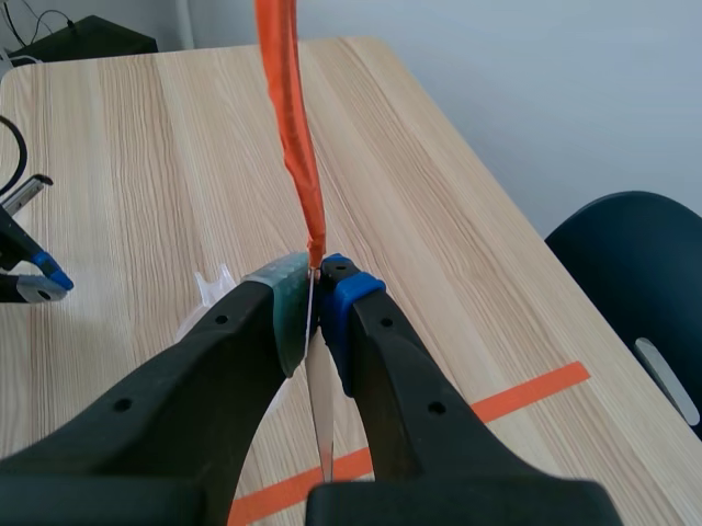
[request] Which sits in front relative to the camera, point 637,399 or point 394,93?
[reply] Point 637,399.
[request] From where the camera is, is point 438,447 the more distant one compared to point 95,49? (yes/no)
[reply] No.
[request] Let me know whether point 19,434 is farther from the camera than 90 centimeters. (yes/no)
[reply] No.
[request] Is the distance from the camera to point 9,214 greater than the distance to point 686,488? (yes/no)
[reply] No.
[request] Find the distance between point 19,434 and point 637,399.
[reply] 56.6 centimeters.
